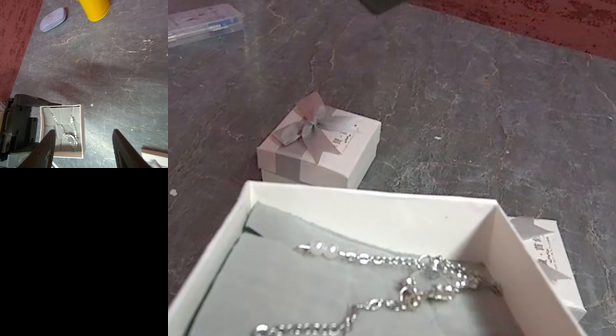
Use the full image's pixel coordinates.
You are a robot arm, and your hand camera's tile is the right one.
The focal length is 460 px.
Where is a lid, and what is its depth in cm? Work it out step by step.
Location: (319, 149)
Opposite edges: (268, 135), (377, 145)
Size in the image = √((377 − 268)² + (145 − 135)²) = 109 px
Physical size ≈ 8.4 cm
Depth = focal length × physical size ÷ size in the image = 460 × 8.4 ÷ 109 = 35.4 cm
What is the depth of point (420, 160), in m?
0.407
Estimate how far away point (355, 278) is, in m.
0.116
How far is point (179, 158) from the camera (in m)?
0.383
